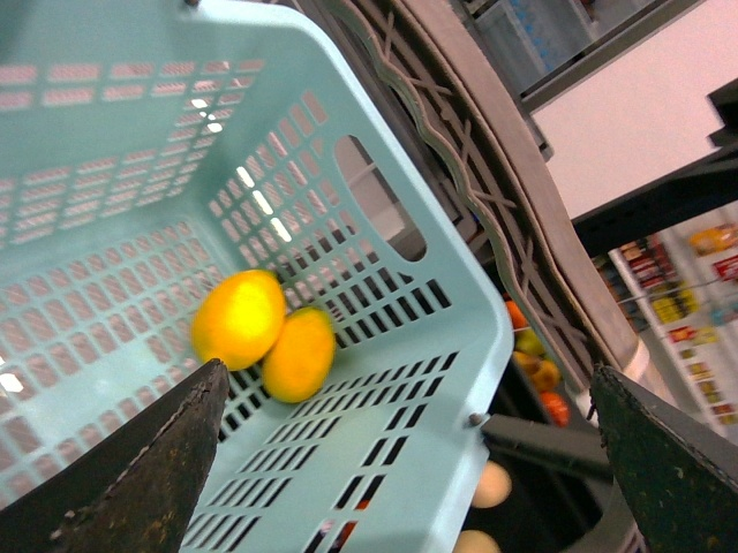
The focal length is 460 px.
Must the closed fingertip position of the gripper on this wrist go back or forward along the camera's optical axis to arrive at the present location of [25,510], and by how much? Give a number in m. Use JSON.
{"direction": "back", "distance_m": 0.041}

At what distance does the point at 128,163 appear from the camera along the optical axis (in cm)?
30.6

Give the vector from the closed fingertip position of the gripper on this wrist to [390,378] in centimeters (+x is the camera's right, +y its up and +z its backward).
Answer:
(0.8, -5.2, -24.2)

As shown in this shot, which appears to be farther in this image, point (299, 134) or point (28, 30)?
point (299, 134)

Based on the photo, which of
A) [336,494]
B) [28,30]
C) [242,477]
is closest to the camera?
[28,30]

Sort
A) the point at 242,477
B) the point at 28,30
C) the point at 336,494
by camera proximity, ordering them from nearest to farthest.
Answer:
the point at 28,30
the point at 336,494
the point at 242,477

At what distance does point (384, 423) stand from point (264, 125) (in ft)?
0.762

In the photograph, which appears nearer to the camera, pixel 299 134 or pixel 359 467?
pixel 359 467

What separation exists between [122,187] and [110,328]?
0.104 meters

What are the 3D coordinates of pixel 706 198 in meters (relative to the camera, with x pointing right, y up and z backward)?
(0.434, 0.105, -0.583)

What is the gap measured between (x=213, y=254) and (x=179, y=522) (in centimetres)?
34.9

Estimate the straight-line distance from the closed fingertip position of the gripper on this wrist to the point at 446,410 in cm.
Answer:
17.9

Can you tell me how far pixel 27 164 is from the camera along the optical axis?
245 mm

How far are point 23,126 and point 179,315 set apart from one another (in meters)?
0.182

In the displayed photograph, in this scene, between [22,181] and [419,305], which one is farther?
[419,305]

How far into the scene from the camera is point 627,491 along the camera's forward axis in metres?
0.088

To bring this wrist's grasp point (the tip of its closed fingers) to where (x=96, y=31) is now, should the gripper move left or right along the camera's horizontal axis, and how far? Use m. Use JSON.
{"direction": "left", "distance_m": 0.130}

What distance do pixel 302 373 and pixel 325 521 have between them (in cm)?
15.6

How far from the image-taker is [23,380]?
29.0 centimetres

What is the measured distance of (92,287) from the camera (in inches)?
13.21

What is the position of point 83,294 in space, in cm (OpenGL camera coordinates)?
(-20.6, -1.0, -33.0)

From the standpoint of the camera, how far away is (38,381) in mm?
295

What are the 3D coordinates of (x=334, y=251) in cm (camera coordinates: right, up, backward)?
(-2.7, 2.4, -37.6)

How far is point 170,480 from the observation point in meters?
0.075

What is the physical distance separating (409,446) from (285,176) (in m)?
0.225

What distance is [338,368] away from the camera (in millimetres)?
414

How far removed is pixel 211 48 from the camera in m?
0.259
